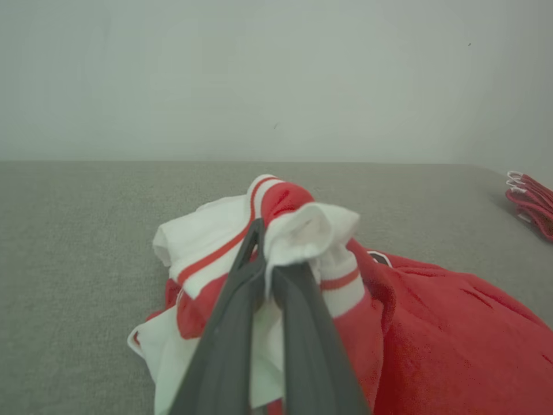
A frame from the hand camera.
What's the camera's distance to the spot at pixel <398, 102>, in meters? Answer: 0.601 meters
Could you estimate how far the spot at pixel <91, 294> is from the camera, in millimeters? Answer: 167 millimeters
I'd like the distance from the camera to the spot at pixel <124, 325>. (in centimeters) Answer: 15.6 centimeters
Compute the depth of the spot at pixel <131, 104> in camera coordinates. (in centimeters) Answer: 45.3 centimeters
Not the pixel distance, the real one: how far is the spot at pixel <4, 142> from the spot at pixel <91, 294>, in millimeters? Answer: 444 millimeters
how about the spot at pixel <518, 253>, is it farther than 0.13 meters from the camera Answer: yes
